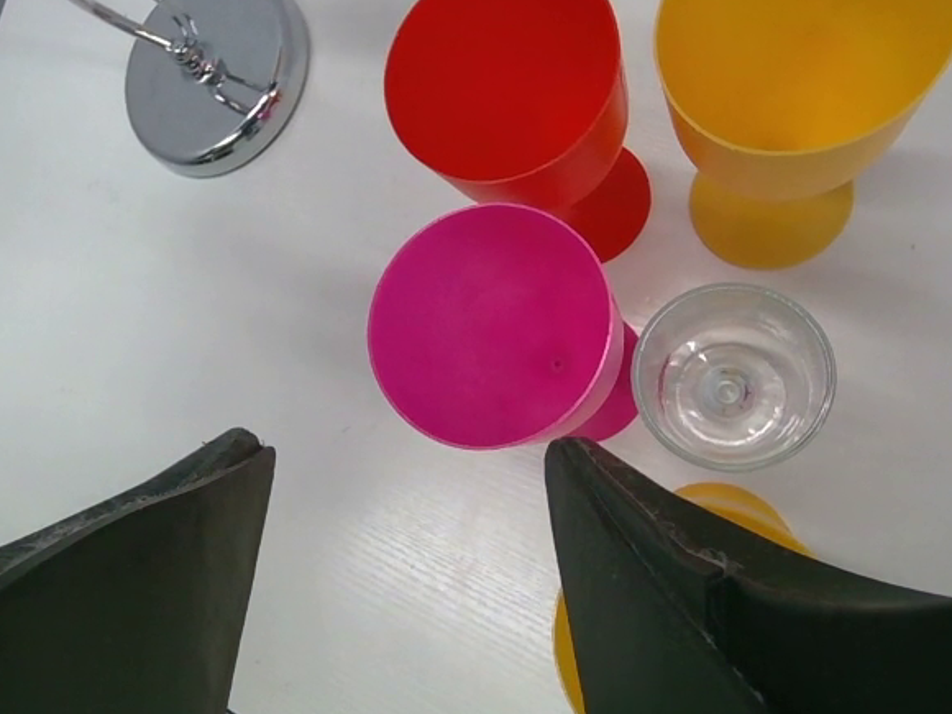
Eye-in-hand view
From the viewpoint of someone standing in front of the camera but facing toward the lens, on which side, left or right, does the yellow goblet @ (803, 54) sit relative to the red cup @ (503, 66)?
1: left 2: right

1

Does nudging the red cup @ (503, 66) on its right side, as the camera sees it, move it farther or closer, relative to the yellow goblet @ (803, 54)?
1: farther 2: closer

1

